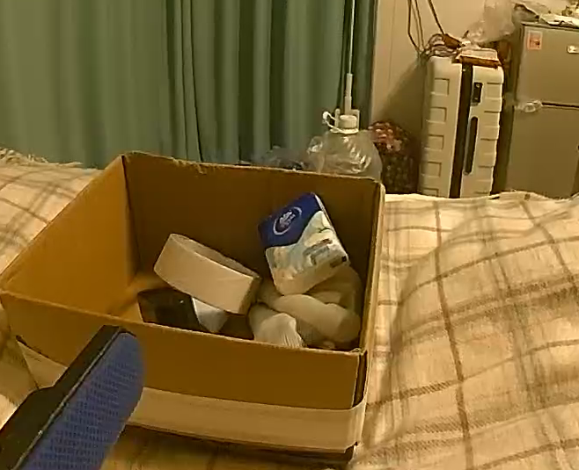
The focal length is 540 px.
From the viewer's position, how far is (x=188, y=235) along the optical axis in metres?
0.45

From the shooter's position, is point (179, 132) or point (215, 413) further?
point (179, 132)

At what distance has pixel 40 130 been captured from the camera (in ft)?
4.53

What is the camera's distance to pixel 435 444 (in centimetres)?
29.8

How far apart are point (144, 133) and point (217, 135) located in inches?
16.46

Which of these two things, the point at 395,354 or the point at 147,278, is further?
the point at 147,278

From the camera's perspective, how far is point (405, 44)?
2.13m

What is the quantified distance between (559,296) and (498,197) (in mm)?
242

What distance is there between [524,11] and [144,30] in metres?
1.48

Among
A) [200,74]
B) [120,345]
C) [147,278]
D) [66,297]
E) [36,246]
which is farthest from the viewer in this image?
[200,74]

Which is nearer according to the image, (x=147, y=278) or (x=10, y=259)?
(x=10, y=259)

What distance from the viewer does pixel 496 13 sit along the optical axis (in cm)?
196.9

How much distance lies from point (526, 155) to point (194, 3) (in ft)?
4.98

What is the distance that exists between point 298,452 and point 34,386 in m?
0.18

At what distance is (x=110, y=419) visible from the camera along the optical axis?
97mm

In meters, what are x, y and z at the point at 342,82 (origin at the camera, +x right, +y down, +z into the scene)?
(0.223, -0.660, 2.275)

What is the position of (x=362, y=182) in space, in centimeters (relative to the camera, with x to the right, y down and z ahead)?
(5.4, -3.9, 39.8)

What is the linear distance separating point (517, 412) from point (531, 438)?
0.136ft

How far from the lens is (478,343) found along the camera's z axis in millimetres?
349

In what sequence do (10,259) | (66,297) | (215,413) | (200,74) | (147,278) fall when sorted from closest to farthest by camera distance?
1. (215,413)
2. (66,297)
3. (10,259)
4. (147,278)
5. (200,74)

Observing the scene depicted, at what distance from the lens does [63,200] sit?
1.615ft

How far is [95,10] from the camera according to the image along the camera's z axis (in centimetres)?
158.1

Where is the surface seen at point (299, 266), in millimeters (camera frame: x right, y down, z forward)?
(7, 21, 363)
